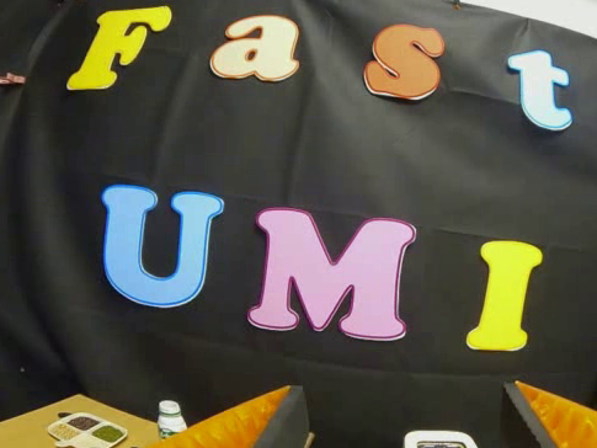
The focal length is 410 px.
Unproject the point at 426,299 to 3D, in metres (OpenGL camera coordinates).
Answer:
(0.299, -0.209, -0.896)

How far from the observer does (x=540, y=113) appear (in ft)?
3.077

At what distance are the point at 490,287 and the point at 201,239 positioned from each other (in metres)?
0.724

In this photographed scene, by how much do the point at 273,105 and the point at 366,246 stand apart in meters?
0.480

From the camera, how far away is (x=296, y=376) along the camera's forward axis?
2.960ft

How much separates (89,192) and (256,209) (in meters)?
0.492

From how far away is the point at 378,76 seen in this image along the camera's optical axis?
1.002m

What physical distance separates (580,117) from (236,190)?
102.2 cm

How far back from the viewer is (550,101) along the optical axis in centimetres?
94.2

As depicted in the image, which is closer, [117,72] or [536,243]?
[536,243]

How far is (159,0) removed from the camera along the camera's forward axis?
3.617ft

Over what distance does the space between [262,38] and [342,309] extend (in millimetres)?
874

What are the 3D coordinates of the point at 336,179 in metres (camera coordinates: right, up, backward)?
(0.091, 0.124, -0.958)

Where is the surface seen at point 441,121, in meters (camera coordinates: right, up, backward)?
(0.367, 0.310, -0.963)

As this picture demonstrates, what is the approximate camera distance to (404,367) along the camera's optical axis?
0.879 meters

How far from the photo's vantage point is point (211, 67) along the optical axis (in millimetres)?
1036

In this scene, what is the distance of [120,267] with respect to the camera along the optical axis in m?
0.954

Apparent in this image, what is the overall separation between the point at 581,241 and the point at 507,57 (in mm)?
677

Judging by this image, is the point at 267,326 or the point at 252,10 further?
the point at 252,10

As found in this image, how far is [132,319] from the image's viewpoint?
3.095 ft

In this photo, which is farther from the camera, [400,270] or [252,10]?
[252,10]
